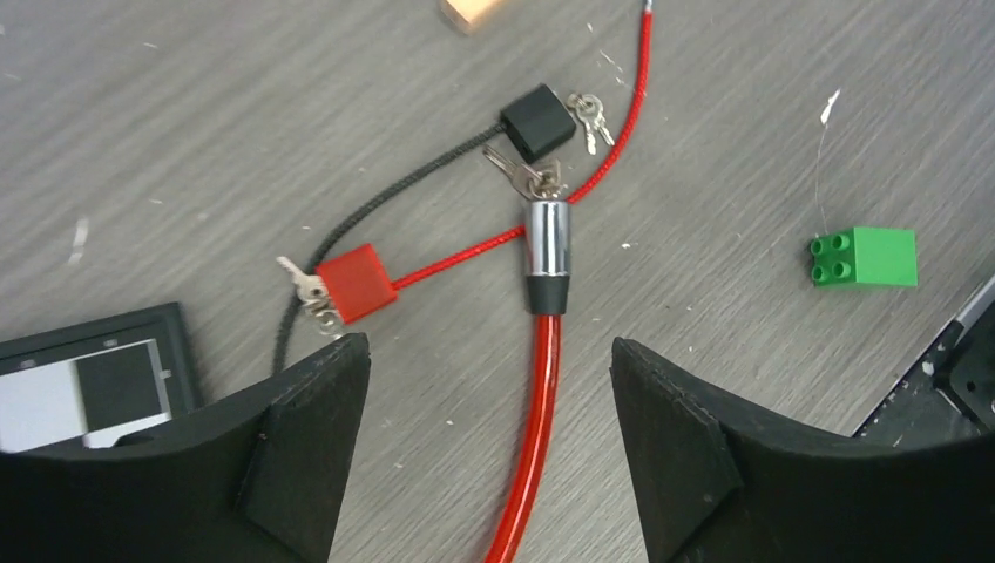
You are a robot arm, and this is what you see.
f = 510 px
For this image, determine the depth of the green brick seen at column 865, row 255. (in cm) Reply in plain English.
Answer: The z-distance from the camera to the green brick seen at column 865, row 255 is 28.1 centimeters.
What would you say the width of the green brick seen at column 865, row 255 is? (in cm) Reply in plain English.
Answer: The green brick seen at column 865, row 255 measures 3.4 centimeters across.
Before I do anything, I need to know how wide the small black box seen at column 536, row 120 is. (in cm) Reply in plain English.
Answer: In reality, the small black box seen at column 536, row 120 is 3.5 centimeters wide.
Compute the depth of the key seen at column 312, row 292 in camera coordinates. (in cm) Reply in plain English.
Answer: The key seen at column 312, row 292 lies at roughly 26.4 centimeters from the camera.
